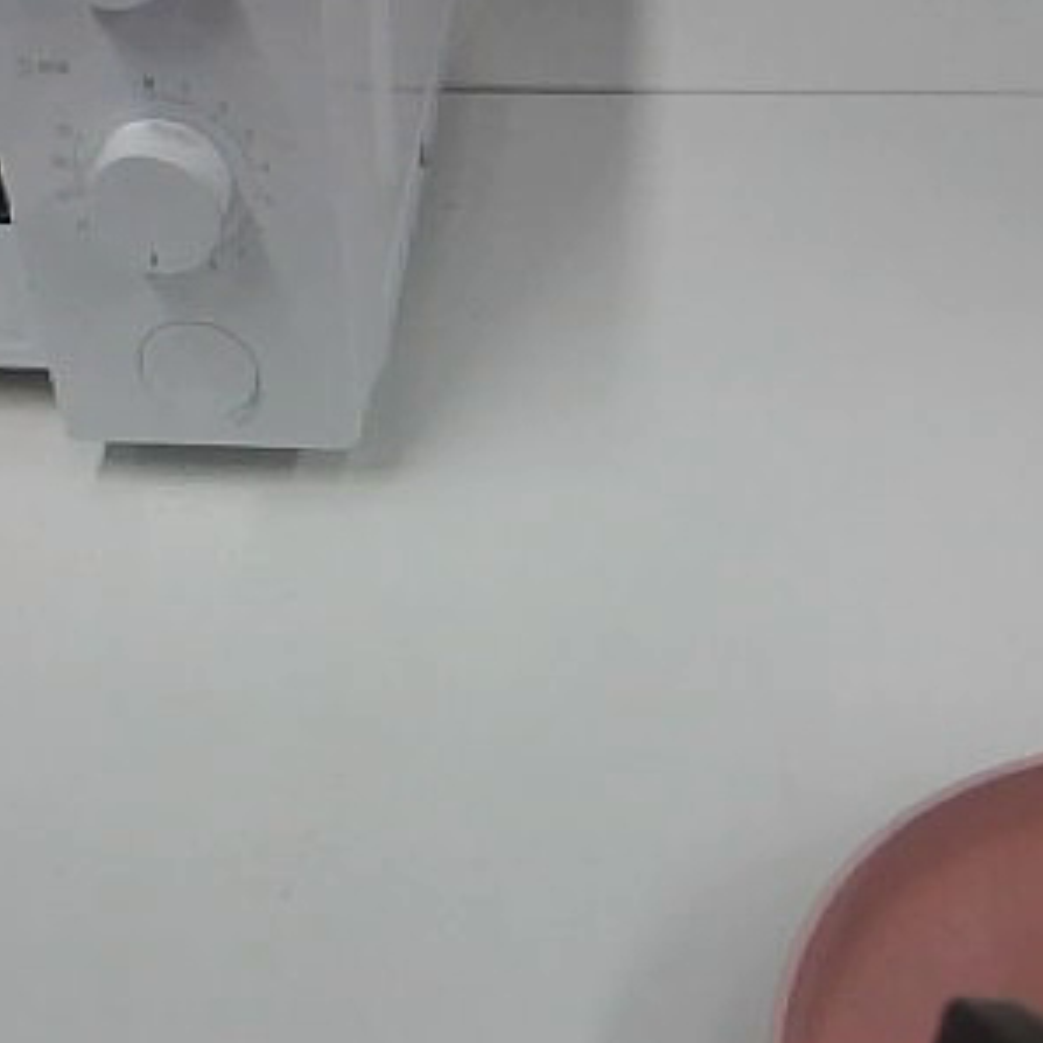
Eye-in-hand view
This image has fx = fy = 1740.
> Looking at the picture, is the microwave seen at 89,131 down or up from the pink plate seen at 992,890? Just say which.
Up.
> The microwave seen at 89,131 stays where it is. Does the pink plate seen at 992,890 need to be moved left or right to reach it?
Left.
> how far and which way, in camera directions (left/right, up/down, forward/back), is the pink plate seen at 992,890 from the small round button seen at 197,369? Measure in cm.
19.2 cm to the right, 13.7 cm down and 11.5 cm back.
